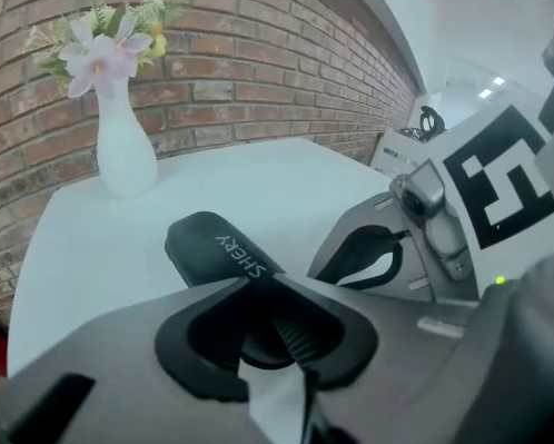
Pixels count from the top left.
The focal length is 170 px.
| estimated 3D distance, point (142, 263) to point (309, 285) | 185 mm |
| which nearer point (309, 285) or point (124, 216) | Point (309, 285) |
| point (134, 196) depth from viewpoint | 229 mm |
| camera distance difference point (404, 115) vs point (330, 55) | 1104 mm |
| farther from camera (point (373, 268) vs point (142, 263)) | Point (373, 268) |
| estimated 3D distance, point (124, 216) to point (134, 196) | 52 mm |
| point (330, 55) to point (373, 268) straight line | 770 mm |
